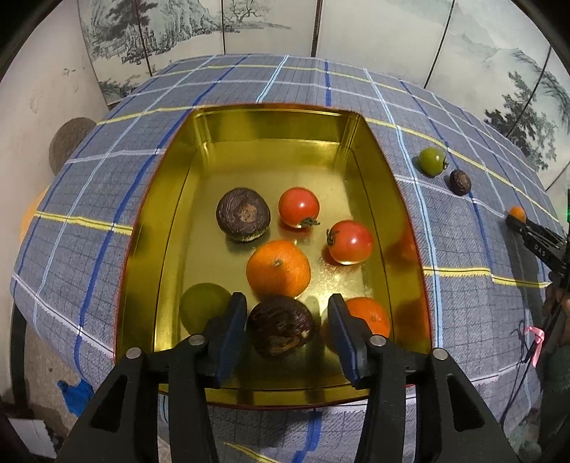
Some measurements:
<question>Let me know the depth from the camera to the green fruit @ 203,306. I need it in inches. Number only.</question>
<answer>4.4</answer>
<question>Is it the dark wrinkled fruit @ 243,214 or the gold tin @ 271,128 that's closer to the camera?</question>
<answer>dark wrinkled fruit</answer>
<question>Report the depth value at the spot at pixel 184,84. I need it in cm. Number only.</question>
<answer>32.1</answer>
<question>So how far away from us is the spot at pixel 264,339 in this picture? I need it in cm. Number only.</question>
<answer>10.6</answer>
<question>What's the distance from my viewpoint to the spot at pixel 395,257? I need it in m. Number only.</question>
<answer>0.144</answer>
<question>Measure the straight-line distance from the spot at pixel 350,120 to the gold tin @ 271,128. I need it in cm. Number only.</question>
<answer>8.4</answer>
